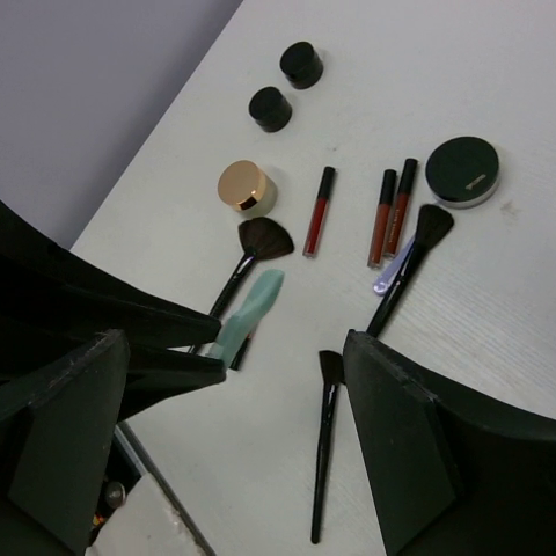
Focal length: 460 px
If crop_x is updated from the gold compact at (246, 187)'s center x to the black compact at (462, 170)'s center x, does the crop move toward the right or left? right
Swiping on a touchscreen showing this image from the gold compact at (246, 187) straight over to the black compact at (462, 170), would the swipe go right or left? right
